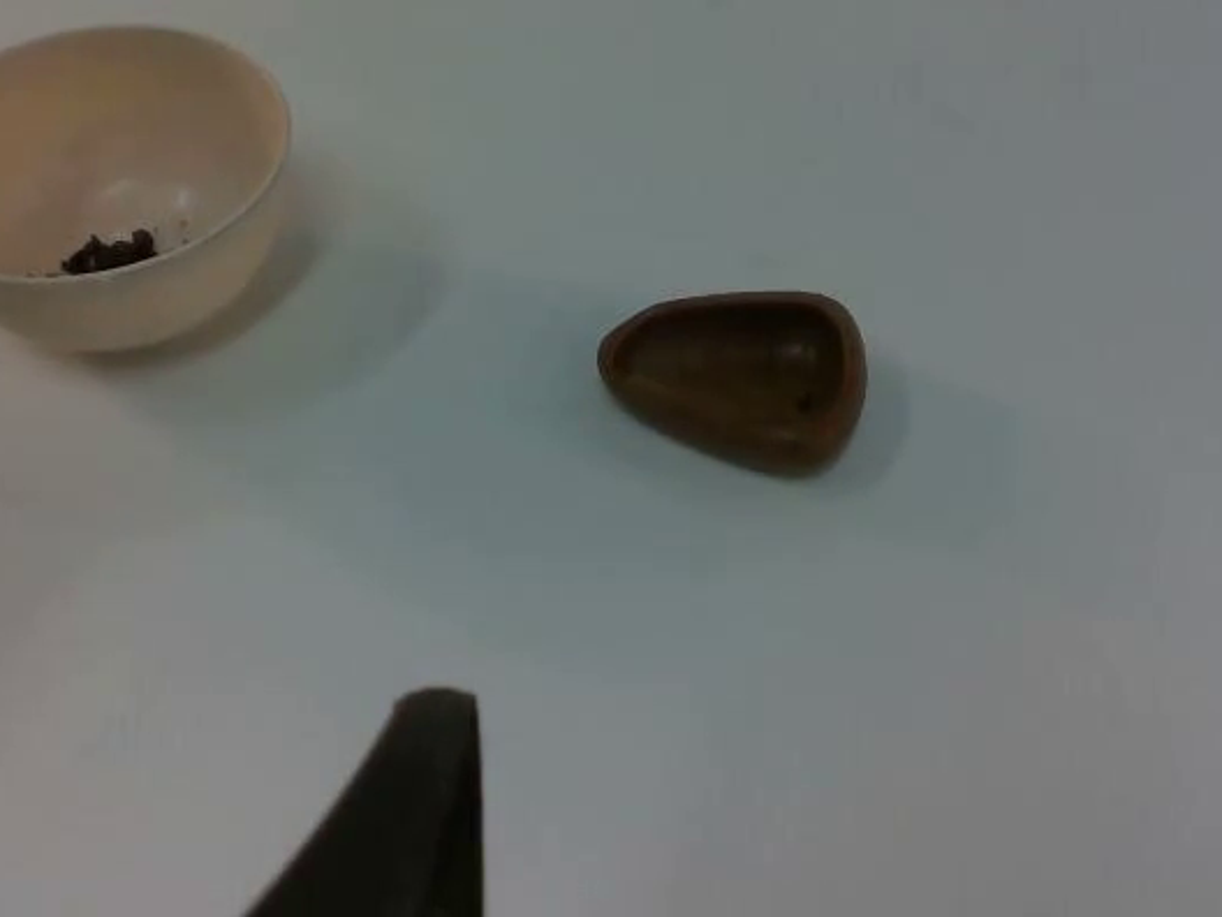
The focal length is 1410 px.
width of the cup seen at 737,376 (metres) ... 0.064
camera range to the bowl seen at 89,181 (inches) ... 22.8
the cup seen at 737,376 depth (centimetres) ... 51.5
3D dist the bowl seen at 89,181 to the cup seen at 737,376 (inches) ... 10.9
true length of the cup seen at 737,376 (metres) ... 0.091
